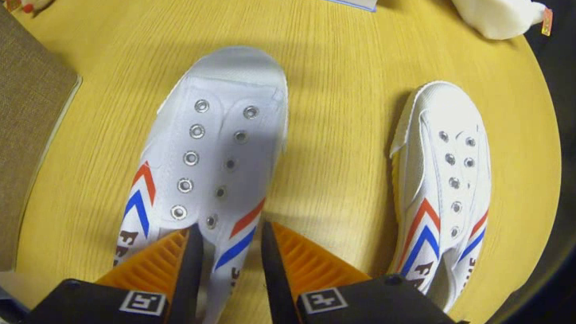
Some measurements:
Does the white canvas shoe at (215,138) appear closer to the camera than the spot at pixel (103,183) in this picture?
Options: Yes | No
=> Yes
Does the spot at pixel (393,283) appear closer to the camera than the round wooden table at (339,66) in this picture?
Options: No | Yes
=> Yes
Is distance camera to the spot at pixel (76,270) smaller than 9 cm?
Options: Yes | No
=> No
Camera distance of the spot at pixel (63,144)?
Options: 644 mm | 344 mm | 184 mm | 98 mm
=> 184 mm
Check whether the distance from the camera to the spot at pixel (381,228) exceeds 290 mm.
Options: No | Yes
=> No
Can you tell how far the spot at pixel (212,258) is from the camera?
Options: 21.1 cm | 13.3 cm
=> 13.3 cm
